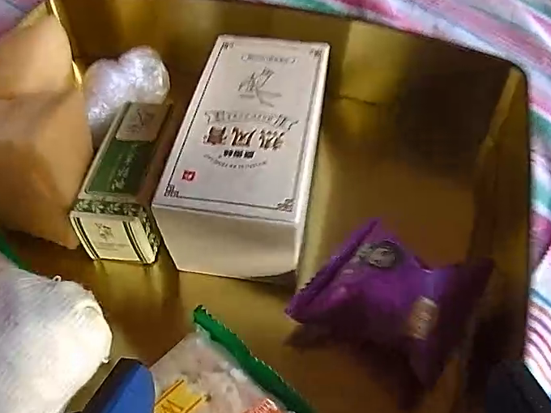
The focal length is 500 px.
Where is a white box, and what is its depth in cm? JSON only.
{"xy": [248, 155], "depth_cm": 17.7}
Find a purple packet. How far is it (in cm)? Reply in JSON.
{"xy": [395, 298], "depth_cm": 16.9}
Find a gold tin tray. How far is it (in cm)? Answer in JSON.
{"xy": [411, 49], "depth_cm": 22.5}
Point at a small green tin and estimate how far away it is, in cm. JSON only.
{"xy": [123, 179], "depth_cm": 19.4}
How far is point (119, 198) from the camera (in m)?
0.189
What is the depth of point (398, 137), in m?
0.251
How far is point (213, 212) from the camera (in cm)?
16.4
